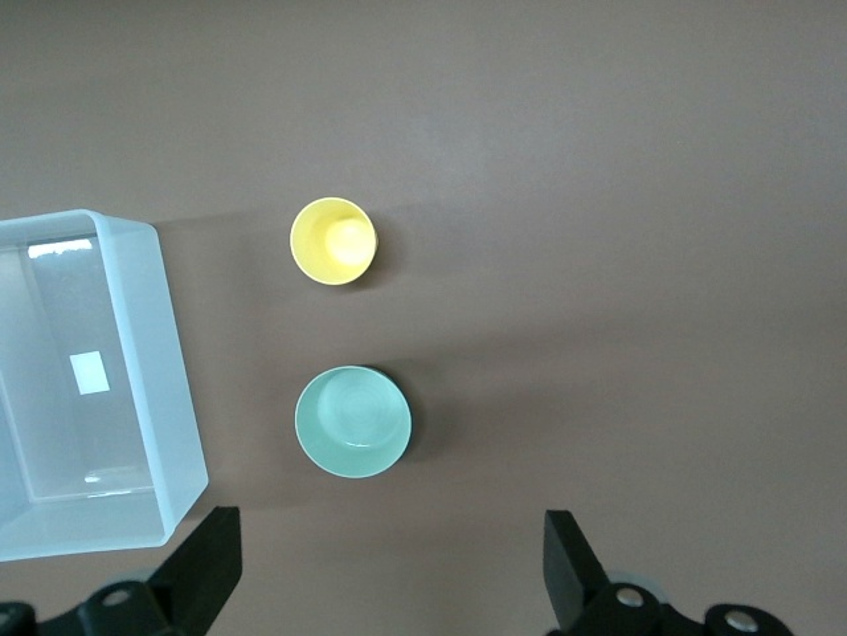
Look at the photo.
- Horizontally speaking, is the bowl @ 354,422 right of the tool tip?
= No.
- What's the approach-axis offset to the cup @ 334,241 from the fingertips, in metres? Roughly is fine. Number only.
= 0.37
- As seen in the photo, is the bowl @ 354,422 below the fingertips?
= No.
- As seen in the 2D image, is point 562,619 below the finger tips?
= Yes.
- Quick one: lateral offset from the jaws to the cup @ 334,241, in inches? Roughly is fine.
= left: 3
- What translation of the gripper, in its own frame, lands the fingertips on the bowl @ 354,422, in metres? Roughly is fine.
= left: 0.07 / down: 0.08 / forward: 0.40
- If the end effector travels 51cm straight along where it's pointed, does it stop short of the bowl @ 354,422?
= No.
